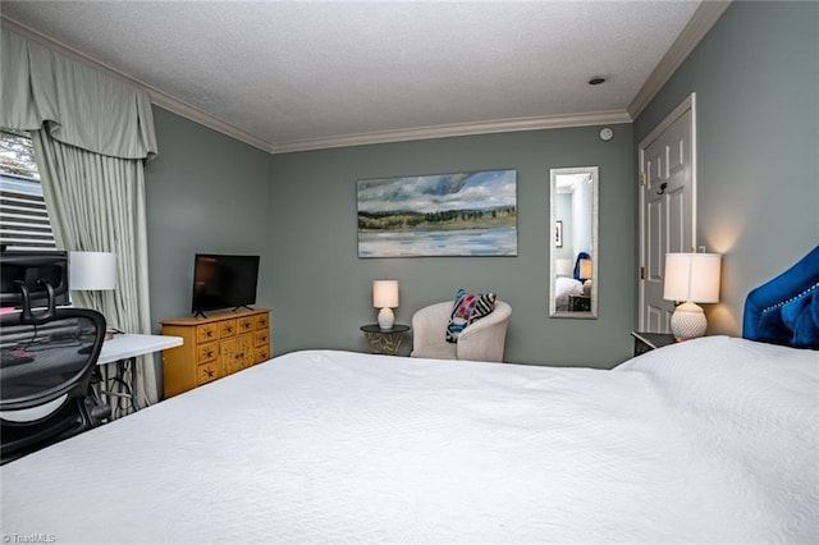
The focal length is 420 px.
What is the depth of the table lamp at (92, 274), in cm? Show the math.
Endpoints: (68, 271), (117, 271)
Physical size: about 29.5 cm
Apparent size = 117 - 68 = 49 px
Depth = focal length * physical size / apparent size = 420 * 29.5 / 49 = 252.9 cm
